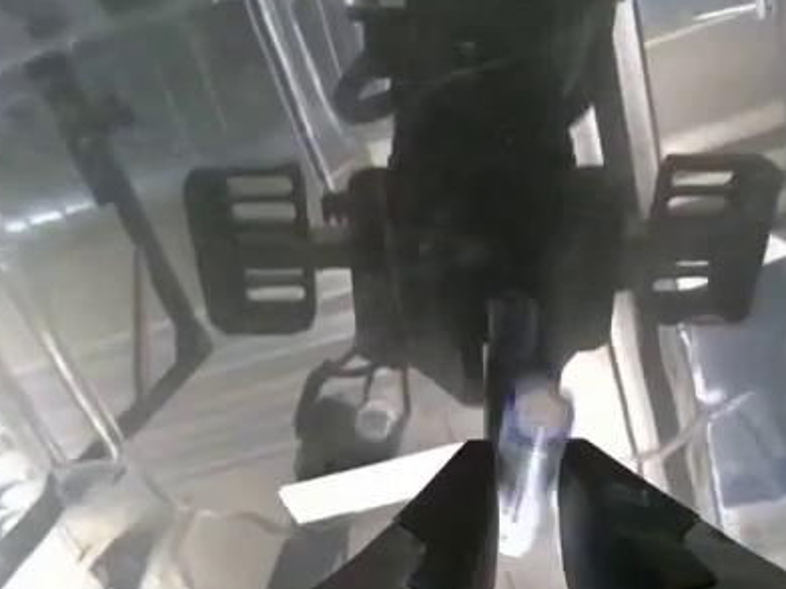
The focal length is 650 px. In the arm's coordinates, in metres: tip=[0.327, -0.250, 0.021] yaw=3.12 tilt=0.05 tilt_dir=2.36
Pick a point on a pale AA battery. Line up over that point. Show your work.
Pale AA battery: pixel (526, 459)
Spot straight below the gripper: (519, 450)
Gap right in the image ≈ 0.002 m
Gap up in the image ≈ -0.002 m
Image right, in the arm's axes = (cos(yaw), sin(yaw)) = (cos(3.12), sin(3.12)) = (-1.000, 0.022)
Image up, in the arm's axes = (-sin(yaw), cos(yaw)) = (-0.022, -1.000)
Move = gap right · image right + gap up · image up = 0.002 · (-1.000, 0.022) + (-0.002) · (-0.022, -1.000) = (-0.002, 0.002) m
New position = tip + move = (0.327, -0.250) + (-0.002, 0.002) = (0.325, -0.248) m
Distance to move = √((-0.002)² + 0.002²) = 0.003 m
Lined up already (within 0.02 m)? 0.003 < 0.02, so yes
